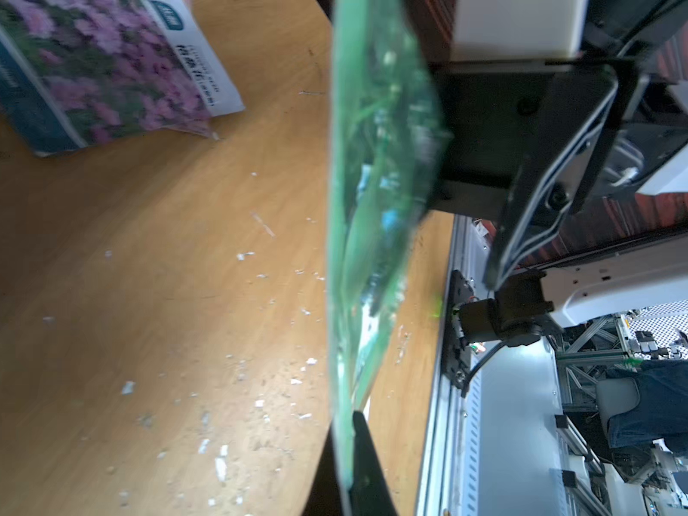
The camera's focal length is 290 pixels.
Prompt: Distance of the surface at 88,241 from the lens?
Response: Roughly 187 millimeters

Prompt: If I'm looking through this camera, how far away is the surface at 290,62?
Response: Roughly 392 millimeters

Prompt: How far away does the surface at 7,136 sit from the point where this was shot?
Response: Roughly 176 millimeters

